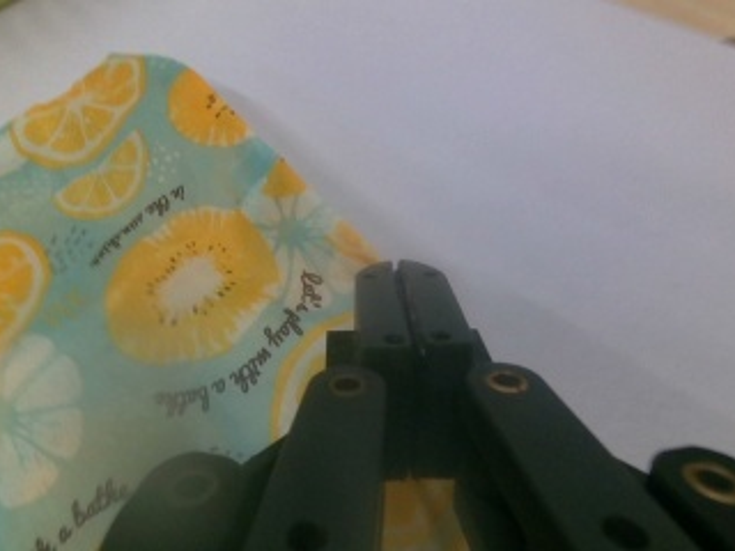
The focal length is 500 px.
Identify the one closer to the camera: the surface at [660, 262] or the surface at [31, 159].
surface at [660, 262]
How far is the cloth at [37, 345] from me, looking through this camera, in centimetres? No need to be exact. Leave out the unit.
11
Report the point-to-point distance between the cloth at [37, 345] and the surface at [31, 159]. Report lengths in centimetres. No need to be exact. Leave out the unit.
8
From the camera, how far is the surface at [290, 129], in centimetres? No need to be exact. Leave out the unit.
17
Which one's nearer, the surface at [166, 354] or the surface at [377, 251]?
surface at [166, 354]
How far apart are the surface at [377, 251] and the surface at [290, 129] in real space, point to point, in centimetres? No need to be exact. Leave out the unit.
6
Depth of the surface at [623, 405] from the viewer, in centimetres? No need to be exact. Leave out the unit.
12
